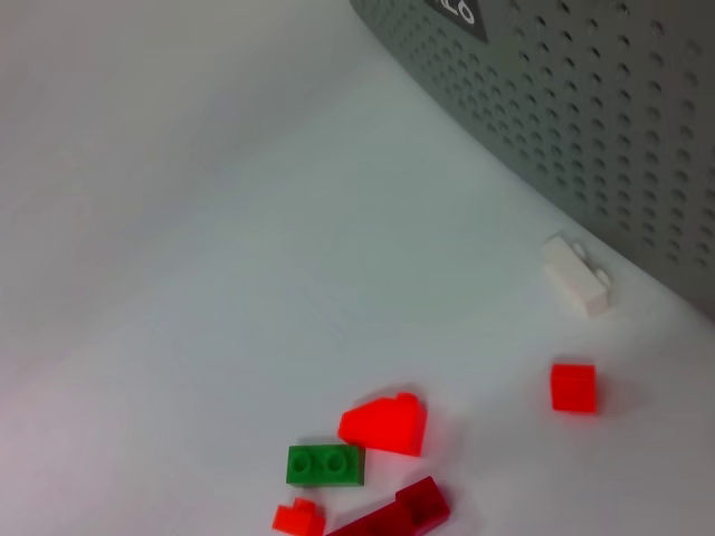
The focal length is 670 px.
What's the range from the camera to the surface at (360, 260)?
33.0 cm
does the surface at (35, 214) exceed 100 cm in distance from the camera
No
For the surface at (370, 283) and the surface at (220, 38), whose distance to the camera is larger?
The surface at (220, 38)
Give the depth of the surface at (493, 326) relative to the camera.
29.2 cm
